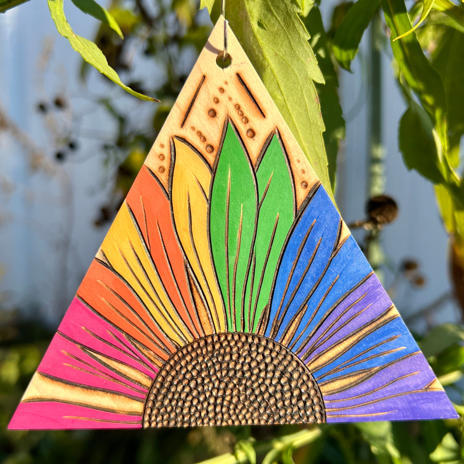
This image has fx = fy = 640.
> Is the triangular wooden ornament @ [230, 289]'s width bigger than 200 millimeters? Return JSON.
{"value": false}
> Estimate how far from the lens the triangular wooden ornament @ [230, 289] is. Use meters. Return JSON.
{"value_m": 0.145}
